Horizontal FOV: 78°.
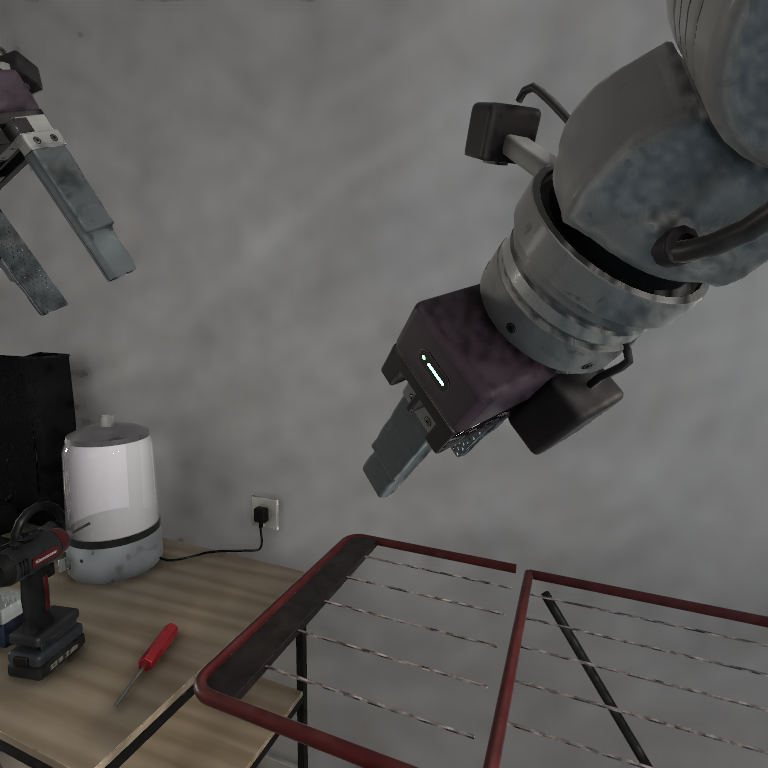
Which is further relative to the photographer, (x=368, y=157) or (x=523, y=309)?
(x=368, y=157)

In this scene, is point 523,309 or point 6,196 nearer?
point 523,309

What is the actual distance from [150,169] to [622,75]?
143.9cm

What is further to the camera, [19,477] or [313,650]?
[19,477]

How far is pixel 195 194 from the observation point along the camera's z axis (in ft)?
4.103

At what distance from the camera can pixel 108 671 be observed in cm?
84.0

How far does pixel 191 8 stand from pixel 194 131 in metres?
0.287

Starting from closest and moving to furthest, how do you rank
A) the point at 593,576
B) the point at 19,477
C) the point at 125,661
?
the point at 125,661 → the point at 593,576 → the point at 19,477

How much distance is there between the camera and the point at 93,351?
1467 mm

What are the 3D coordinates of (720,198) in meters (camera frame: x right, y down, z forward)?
(0.088, -0.049, 0.125)

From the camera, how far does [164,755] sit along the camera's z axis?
102.1cm

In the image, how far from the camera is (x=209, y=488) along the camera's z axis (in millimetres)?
1359

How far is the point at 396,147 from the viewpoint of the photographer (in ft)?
3.399

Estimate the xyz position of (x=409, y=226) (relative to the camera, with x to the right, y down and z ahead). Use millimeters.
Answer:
(56, -346, 1047)

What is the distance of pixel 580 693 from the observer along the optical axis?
3.392ft

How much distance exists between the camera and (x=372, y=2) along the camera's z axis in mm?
1017

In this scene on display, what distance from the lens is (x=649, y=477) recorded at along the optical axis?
0.930m

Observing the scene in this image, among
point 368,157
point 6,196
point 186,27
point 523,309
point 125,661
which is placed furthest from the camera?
point 6,196

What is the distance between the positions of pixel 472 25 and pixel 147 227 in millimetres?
956

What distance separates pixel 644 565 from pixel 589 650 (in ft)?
0.752

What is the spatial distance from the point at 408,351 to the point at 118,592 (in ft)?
3.873

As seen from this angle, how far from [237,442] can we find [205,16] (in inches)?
42.21

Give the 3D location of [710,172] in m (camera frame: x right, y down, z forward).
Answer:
(0.082, -0.053, 0.120)
